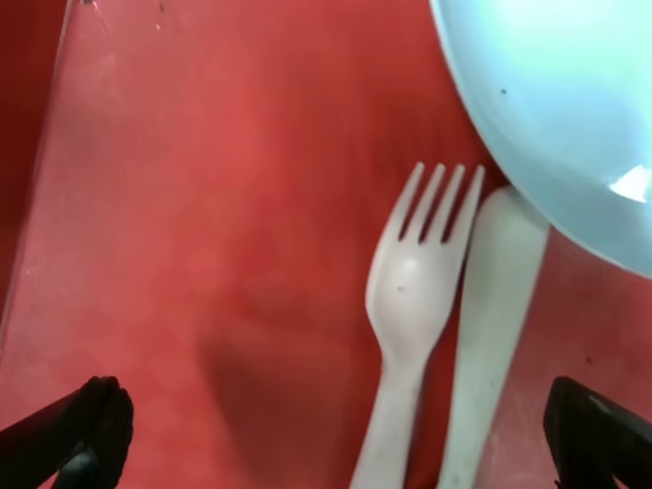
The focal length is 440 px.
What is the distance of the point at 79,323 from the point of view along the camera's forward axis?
12.6 centimetres

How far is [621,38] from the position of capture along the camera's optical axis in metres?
0.108

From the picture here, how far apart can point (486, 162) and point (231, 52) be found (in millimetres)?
72

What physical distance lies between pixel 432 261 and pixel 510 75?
0.169ft

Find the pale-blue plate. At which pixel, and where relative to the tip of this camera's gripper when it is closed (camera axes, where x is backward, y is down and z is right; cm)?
(610,122), offset (-2.0, -6.7, 7.5)

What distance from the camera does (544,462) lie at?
160 mm

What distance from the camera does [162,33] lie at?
102 mm

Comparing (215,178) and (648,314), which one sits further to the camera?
(648,314)

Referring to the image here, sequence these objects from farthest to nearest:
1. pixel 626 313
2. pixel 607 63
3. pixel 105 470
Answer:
1. pixel 626 313
2. pixel 607 63
3. pixel 105 470

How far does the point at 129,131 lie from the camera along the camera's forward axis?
4.30 inches

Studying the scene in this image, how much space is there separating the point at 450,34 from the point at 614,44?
0.147 feet

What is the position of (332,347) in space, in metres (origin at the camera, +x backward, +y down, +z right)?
(-0.135, 0.031, 0.002)

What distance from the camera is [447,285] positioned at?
0.404ft

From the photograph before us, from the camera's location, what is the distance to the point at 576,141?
115 millimetres

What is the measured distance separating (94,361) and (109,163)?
5.9 cm

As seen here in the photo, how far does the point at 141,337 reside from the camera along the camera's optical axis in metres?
0.129

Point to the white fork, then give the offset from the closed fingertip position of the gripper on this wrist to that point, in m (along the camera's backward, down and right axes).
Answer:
(413, 299), offset (-0.029, -0.018, 0.023)

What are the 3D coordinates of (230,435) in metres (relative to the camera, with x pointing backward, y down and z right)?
(-0.143, 0.062, -0.031)

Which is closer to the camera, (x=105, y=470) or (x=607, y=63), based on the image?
(x=105, y=470)
